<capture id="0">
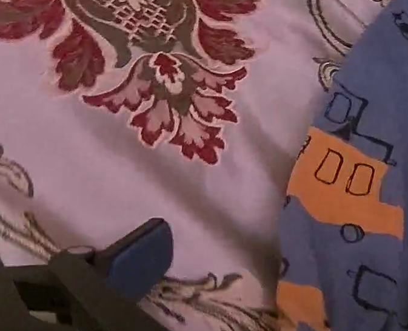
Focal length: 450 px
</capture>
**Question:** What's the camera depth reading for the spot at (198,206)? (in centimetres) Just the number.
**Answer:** 18.4

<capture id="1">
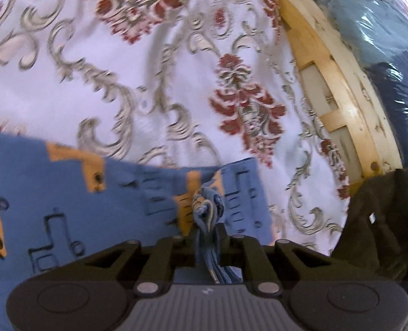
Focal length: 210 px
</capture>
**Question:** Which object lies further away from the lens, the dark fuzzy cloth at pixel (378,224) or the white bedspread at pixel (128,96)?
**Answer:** dark fuzzy cloth

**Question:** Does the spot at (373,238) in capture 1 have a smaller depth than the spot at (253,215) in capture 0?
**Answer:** no

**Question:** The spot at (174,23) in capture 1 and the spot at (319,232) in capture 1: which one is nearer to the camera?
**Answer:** spot at (174,23) in capture 1

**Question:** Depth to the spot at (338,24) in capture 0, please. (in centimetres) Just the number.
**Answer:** 23.9

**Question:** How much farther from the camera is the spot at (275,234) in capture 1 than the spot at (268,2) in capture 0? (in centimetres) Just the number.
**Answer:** 4.4

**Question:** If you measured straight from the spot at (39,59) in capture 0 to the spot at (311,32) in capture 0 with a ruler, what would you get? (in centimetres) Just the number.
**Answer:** 14.5

